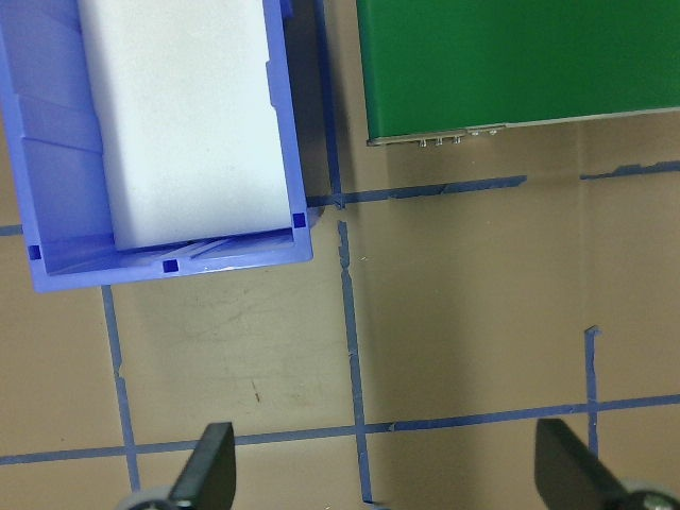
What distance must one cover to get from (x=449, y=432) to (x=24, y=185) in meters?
0.433

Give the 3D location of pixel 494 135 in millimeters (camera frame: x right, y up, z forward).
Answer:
(140, 112, 458)

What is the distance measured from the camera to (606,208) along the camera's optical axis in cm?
46.6

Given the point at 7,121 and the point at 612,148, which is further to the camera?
the point at 612,148

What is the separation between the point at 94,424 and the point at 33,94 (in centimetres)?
33.0

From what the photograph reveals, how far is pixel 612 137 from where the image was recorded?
0.456 metres

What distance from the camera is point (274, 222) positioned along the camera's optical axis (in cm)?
44.9

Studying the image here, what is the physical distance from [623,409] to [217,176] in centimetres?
45.8

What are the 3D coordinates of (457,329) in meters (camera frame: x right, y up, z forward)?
(0.112, -0.073, 0.485)

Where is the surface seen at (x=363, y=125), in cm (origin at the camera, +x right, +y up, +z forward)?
(1.8, 12.1, 45.9)

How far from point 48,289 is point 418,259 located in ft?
1.016

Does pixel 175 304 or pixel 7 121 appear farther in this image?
pixel 175 304

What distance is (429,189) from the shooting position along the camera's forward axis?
46.6 centimetres

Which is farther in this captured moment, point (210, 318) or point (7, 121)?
point (210, 318)

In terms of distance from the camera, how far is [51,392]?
50.3cm

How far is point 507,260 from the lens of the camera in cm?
47.5

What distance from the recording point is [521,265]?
47.5 centimetres

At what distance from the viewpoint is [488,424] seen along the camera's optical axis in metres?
0.499

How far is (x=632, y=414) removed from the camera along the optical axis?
0.494 meters

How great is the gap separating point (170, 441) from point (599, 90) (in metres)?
0.511

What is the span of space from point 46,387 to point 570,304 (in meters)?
0.533
